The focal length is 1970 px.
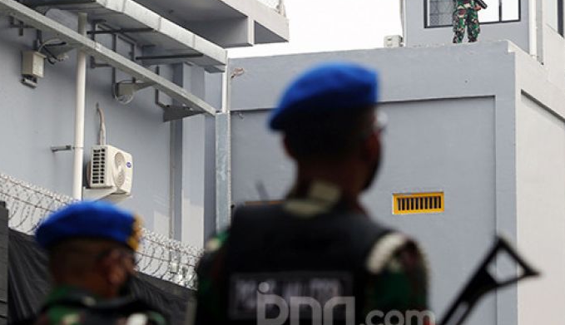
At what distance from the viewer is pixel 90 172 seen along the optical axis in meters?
21.9

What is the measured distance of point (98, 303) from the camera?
19.0 ft

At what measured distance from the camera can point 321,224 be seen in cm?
488

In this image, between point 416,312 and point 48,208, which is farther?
point 48,208

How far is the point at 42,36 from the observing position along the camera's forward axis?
70.1 ft

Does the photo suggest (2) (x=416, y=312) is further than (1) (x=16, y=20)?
No

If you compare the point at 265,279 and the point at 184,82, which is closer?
the point at 265,279

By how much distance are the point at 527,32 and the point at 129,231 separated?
27032 mm

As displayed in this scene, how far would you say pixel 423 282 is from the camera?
15.7 feet

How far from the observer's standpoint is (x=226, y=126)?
90.8 ft

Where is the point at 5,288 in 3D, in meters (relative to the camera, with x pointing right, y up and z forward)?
(-2.42, -1.11, 17.34)

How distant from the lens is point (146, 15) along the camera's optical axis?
2245cm

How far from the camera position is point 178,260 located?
2283 cm

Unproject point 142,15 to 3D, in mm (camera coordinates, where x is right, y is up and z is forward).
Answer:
(-1575, 1660, 22267)

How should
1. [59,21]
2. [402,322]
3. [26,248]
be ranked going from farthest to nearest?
1. [59,21]
2. [26,248]
3. [402,322]

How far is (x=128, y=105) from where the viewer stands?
23.8 meters

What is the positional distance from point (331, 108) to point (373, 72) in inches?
7.7

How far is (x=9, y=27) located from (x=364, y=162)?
1599cm

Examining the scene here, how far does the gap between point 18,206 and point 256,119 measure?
35.8ft

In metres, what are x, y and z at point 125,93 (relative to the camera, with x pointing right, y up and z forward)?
(-1.85, 0.81, 23.31)

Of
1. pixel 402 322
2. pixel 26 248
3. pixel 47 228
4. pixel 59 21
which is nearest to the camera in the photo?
pixel 402 322

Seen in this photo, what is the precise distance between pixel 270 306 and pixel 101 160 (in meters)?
17.1

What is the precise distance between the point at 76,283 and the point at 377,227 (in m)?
1.32
